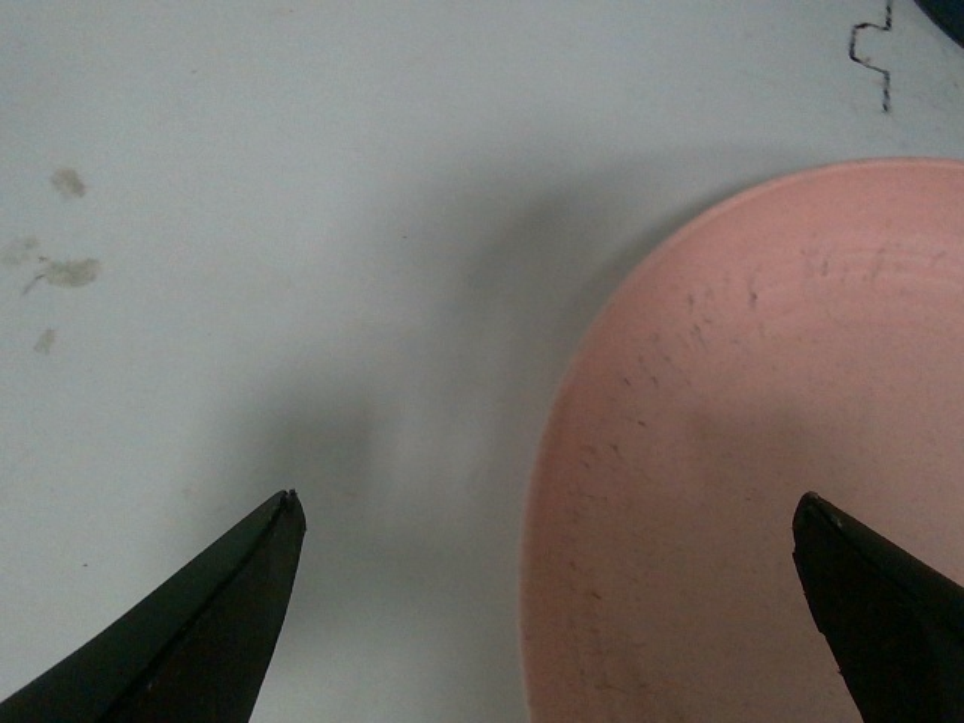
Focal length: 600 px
* **lateral correction for the pink plate at 774,360:** right
* **approach-axis distance from the gripper tips to the pink plate at 774,360 (metres):** 0.073
